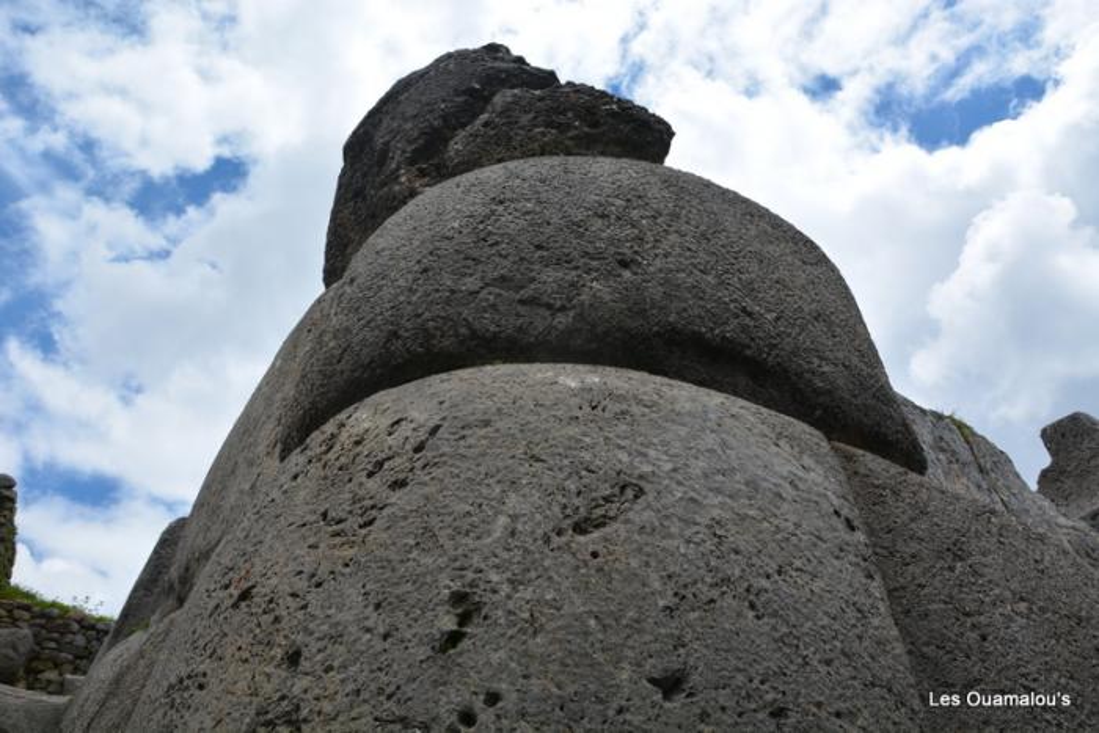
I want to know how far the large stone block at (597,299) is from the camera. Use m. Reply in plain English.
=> Somewhere near 4.44 metres.
